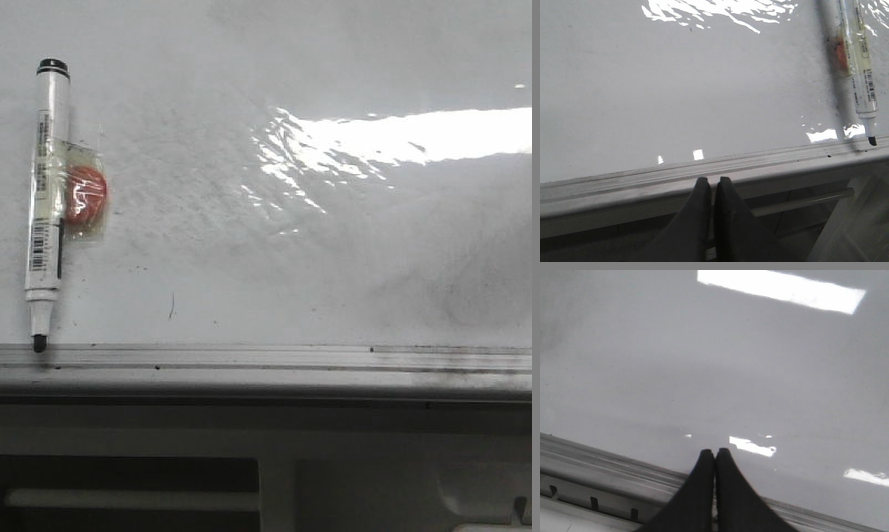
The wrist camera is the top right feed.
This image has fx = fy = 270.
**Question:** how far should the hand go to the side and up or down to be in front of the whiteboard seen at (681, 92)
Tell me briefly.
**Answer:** Slide 2.1 cm left and 2.6 cm up.

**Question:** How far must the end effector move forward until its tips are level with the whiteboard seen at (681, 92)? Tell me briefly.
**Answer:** Around 7.8 cm forward.

